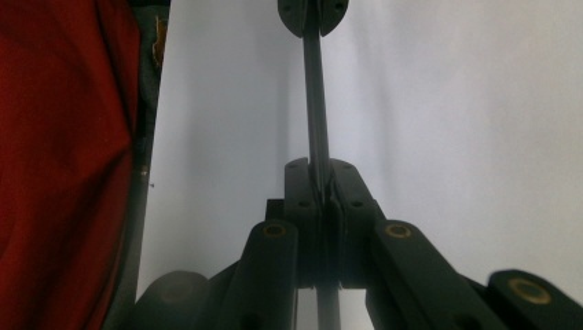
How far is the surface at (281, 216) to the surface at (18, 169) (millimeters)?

Straight line: 169 millimeters.

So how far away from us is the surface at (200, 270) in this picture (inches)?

Maybe 6.0 inches.

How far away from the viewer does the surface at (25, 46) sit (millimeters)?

The depth is 190 millimeters.

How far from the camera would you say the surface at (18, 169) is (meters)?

Approximately 0.165 meters.

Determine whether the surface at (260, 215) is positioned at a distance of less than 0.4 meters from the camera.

Yes

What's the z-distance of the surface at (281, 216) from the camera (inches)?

3.3 inches.

